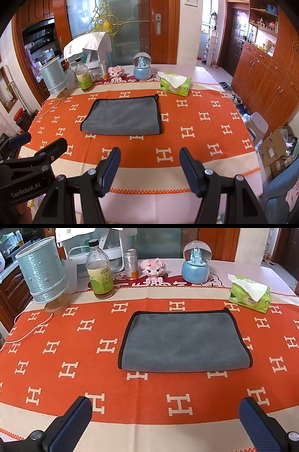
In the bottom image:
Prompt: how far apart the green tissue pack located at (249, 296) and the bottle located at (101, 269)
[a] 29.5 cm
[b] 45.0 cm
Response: [b]

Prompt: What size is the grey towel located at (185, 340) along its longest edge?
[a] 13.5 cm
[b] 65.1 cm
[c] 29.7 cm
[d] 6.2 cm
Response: [c]

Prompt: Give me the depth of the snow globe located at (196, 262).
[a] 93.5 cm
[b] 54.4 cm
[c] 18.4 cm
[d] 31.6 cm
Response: [b]

